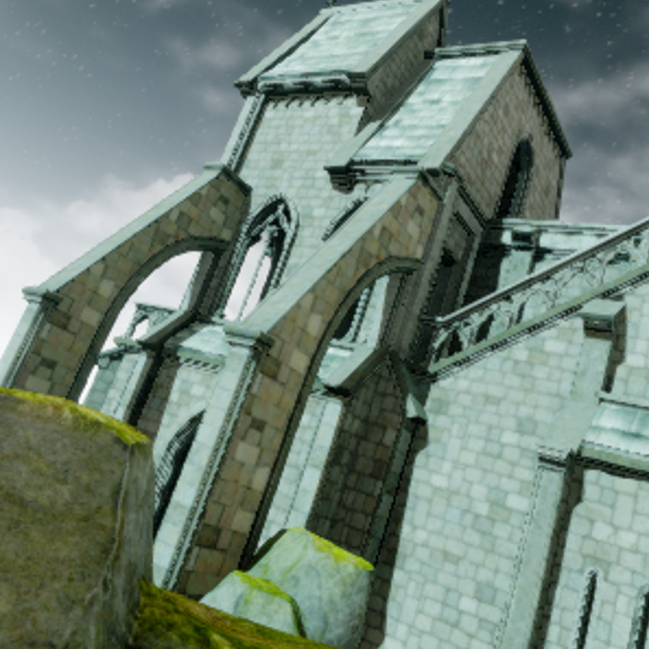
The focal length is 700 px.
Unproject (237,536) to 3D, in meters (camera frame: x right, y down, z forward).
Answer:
(-1.66, 4.01, 13.77)

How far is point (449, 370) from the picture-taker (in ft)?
56.9

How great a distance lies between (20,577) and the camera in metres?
5.03

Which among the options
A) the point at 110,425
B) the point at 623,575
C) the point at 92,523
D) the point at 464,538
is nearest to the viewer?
the point at 92,523

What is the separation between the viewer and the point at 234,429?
13169mm

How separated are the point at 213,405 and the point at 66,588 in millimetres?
8288

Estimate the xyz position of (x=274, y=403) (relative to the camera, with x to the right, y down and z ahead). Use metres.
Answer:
(-0.99, 1.52, 14.10)

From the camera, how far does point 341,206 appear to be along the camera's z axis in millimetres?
20389

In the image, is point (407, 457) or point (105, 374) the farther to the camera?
point (105, 374)

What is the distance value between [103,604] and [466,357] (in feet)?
42.5

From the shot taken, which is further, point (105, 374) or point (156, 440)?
point (105, 374)

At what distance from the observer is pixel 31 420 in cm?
569

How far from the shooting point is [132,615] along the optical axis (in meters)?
5.94

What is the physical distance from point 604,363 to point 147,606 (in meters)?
11.8

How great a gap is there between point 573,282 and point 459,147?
4931mm

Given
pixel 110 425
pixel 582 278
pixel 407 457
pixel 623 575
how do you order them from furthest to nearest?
pixel 582 278 → pixel 407 457 → pixel 623 575 → pixel 110 425

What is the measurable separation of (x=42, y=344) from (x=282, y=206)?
26.9 ft

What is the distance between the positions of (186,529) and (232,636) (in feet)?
21.2

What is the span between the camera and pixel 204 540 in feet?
42.8

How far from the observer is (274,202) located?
71.7ft

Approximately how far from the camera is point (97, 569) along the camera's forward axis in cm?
532

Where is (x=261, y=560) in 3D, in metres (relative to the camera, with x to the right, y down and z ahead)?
(-1.18, 4.41, 13.62)

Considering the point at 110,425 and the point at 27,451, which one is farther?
the point at 110,425
